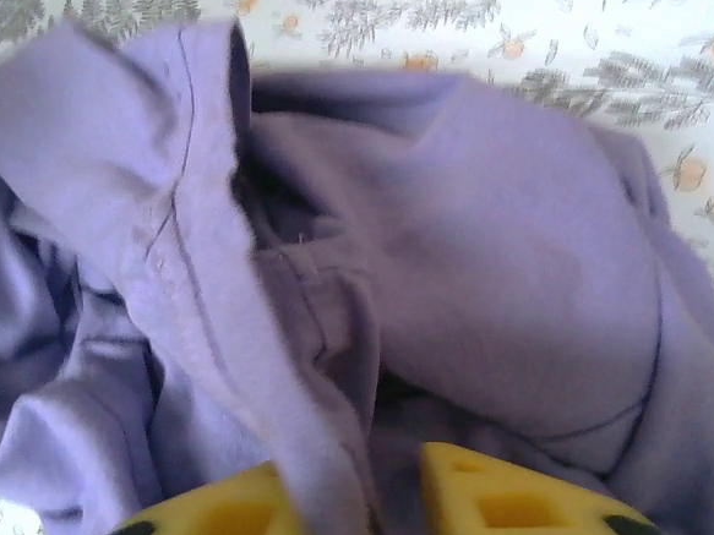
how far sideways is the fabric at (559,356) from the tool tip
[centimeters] right by 5 cm
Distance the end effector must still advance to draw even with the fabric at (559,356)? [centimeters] 4 cm
